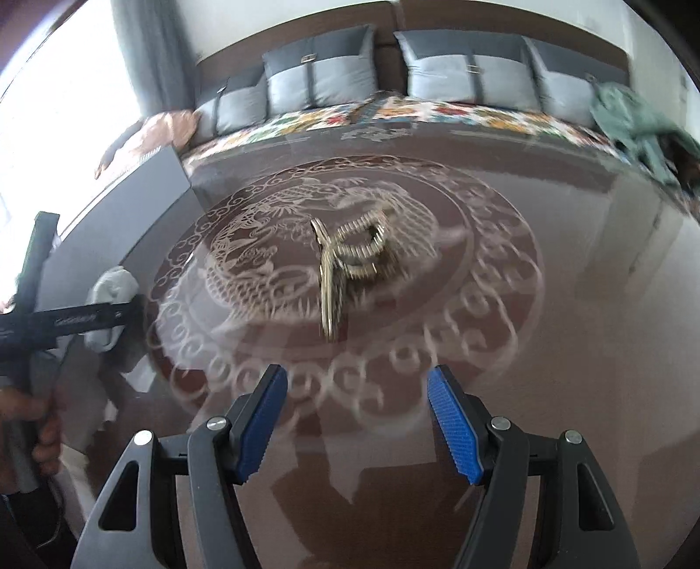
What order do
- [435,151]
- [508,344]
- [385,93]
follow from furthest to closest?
[385,93], [435,151], [508,344]

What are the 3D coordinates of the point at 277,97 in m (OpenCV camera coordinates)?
(-0.385, -1.010, 1.020)

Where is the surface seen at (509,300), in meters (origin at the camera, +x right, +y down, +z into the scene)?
(0.095, 0.000, 0.147)

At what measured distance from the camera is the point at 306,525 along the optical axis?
0.292 ft

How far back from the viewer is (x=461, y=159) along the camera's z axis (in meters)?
0.281

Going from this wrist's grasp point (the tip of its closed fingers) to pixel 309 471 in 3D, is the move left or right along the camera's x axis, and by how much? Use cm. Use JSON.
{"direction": "left", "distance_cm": 2.2}

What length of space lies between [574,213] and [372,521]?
0.299 metres

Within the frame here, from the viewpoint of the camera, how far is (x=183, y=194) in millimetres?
393

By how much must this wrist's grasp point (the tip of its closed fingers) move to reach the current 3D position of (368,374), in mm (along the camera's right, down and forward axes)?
(6, 2, 6)

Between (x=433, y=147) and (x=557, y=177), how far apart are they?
0.172 meters

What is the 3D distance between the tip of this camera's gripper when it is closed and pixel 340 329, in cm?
3.4

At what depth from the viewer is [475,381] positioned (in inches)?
4.79

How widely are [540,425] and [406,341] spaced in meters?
0.087

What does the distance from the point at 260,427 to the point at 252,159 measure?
474 mm

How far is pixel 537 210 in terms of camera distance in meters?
0.200

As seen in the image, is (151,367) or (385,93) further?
(385,93)

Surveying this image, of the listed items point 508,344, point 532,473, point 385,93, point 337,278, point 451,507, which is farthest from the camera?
point 385,93

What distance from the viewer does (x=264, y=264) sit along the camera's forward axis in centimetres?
20.7

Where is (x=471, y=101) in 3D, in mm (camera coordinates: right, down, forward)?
(464, -792, 777)

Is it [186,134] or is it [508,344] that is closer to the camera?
[508,344]

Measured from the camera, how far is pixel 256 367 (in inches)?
5.84

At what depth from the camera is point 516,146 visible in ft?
0.997

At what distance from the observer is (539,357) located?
12.0 cm

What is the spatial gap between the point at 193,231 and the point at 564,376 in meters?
0.377

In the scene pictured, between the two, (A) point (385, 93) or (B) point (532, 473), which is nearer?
(B) point (532, 473)

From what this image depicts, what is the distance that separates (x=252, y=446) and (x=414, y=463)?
7.2cm

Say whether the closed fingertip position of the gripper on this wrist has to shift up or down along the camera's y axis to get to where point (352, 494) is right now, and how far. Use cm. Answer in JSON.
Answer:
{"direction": "down", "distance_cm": 5.0}
